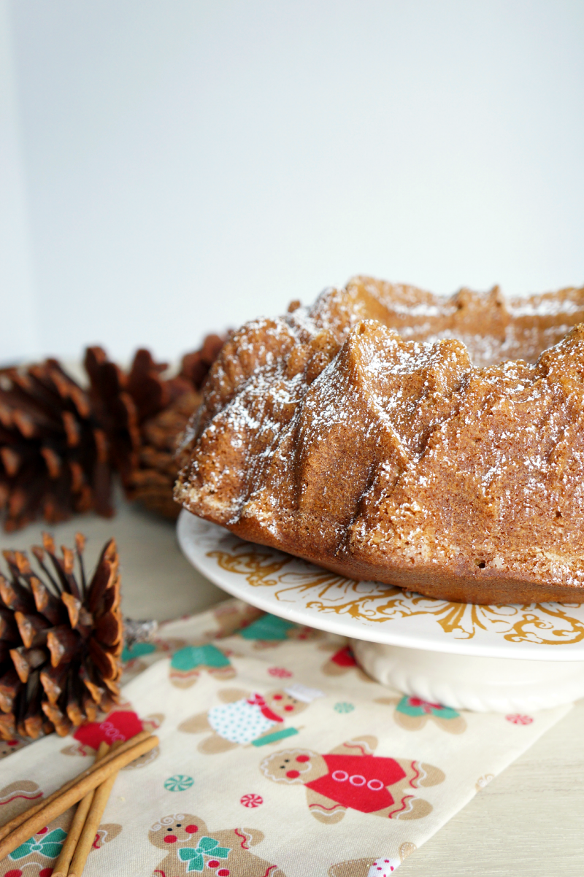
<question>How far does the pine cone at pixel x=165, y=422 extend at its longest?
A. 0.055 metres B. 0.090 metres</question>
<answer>B.</answer>
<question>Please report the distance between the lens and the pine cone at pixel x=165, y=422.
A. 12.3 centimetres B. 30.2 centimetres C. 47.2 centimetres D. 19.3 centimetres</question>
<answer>C.</answer>
